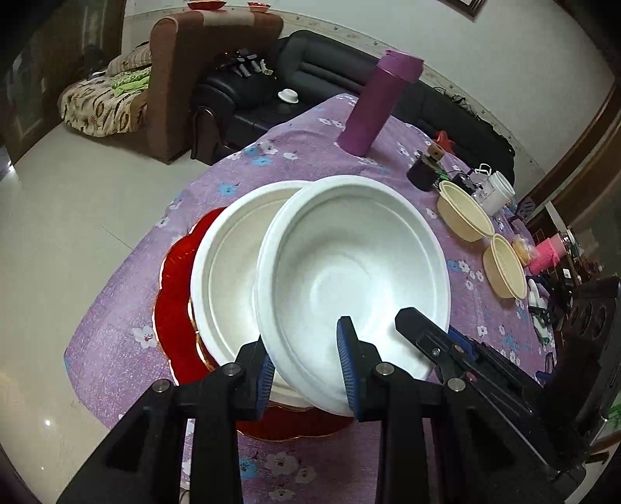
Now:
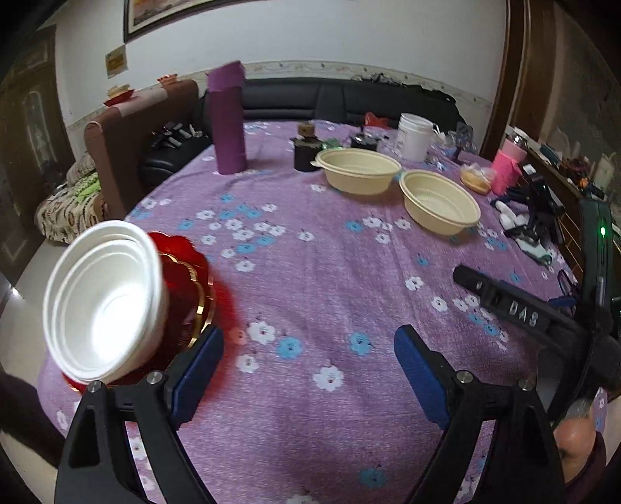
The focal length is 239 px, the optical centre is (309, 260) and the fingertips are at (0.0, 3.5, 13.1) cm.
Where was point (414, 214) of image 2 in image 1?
[490, 273]
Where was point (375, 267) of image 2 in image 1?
[464, 310]
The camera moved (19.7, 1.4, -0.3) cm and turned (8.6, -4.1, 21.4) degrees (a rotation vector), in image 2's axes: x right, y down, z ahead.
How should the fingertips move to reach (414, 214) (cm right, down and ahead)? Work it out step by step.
Same point in image 1: (490, 273)
Lens distortion: too large to triangulate
Estimated depth: about 32.4 cm
Right of the camera: about 15.5 cm
Down from the camera: about -6.9 cm
Offset = (right, down, depth) - fingertips = (15.5, -6.9, 32.4) - (0.0, 3.5, 13.1) = (15.5, -10.4, 19.3) cm
Between the fingers? no
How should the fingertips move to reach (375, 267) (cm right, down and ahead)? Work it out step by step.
Same point in image 1: (464, 310)
Lens distortion: too large to triangulate
Estimated depth: about 28.0 cm
Right of the camera: about 7.9 cm
Down from the camera: about 0.8 cm
Offset = (right, down, depth) - fingertips = (7.9, 0.8, 28.0) - (0.0, 3.5, 13.1) = (7.9, -2.7, 14.9) cm
Between the fingers? no
